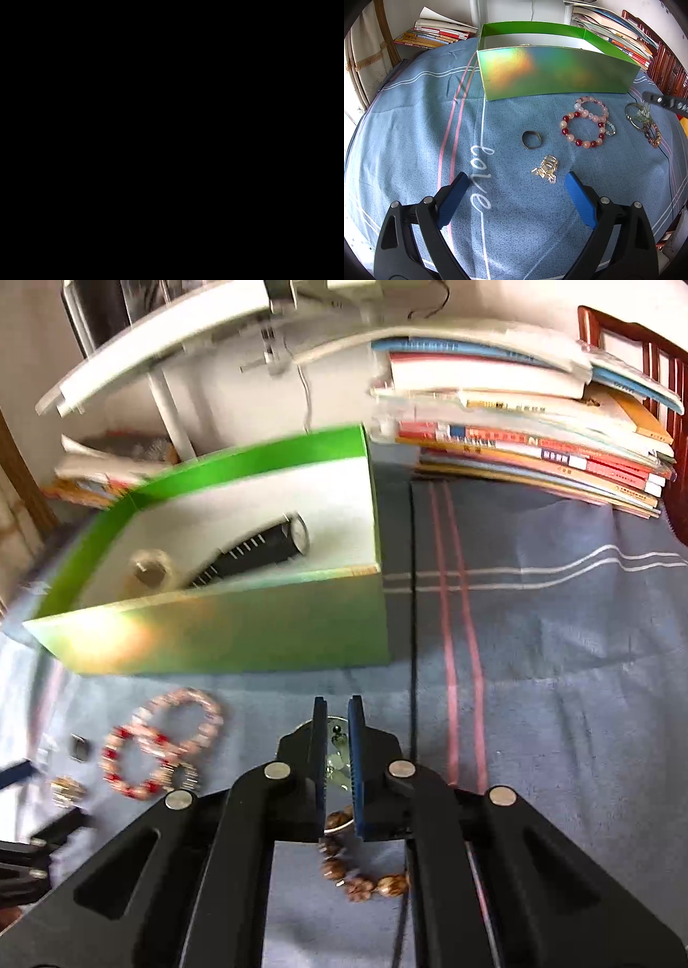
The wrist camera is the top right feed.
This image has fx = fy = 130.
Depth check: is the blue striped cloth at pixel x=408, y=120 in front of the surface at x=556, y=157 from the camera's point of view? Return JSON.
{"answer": false}
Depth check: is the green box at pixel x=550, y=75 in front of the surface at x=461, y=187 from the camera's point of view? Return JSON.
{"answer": false}
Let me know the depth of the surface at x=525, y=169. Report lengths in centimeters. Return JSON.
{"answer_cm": 12.3}
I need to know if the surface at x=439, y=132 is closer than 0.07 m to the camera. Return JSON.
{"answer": false}
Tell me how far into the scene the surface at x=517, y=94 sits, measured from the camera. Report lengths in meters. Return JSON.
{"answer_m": 0.169}
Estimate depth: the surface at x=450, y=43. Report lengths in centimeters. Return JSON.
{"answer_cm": 32.0}
